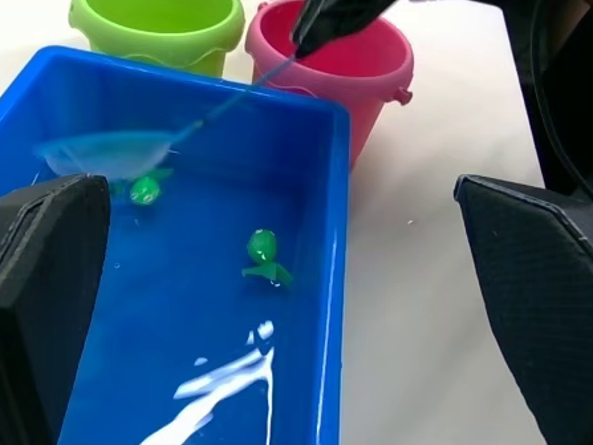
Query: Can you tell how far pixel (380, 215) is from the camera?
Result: Depth: 36.4 centimeters.
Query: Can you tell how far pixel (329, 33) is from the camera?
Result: Depth: 28.8 centimeters.
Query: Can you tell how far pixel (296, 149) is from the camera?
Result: Depth: 32.5 centimeters.
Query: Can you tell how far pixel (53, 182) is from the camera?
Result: Depth: 8.1 centimeters.
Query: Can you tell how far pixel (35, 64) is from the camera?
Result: Depth: 28.0 centimeters.
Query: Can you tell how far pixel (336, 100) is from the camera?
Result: Depth: 30.8 centimeters.
